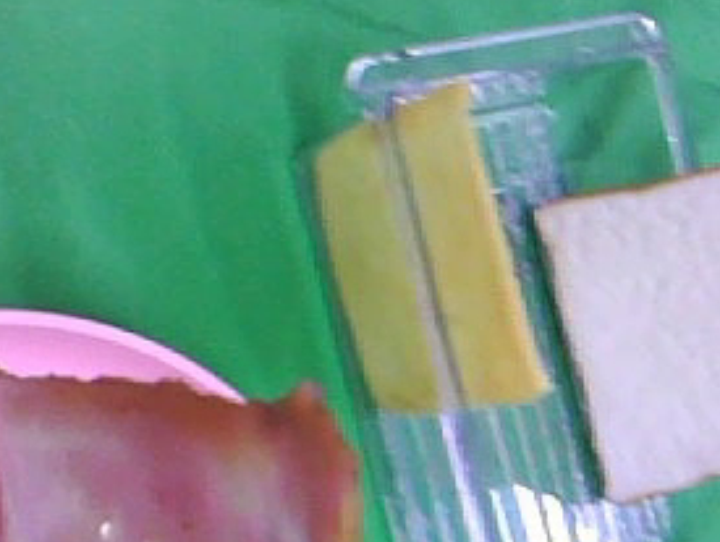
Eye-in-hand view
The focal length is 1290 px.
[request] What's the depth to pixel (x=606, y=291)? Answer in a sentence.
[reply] Measured from the camera, pixel (x=606, y=291) is 437 mm away.
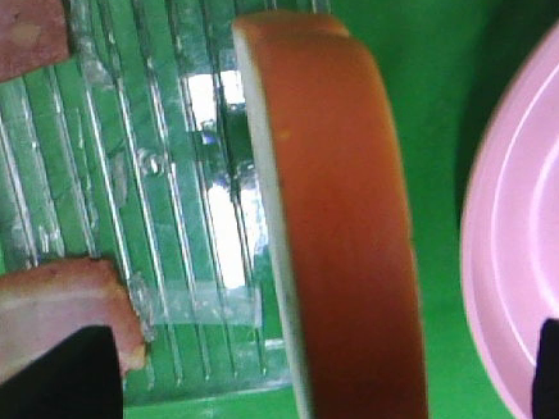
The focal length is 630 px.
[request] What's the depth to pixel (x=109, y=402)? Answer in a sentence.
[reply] Measured from the camera, pixel (x=109, y=402) is 116 mm away.
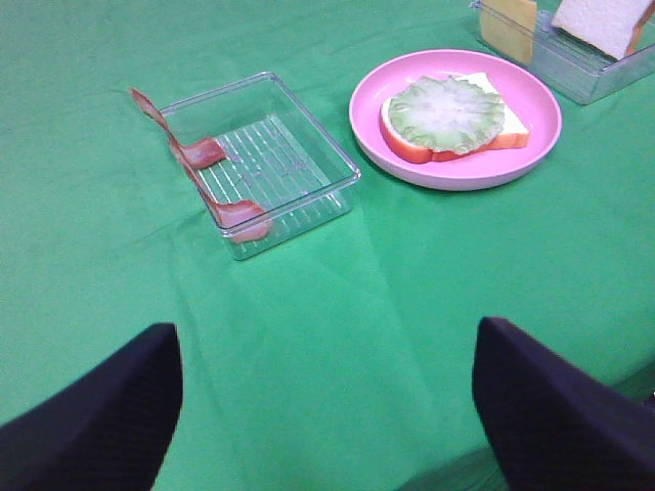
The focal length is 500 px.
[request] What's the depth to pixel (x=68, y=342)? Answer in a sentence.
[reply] Measured from the camera, pixel (x=68, y=342) is 404 mm away.
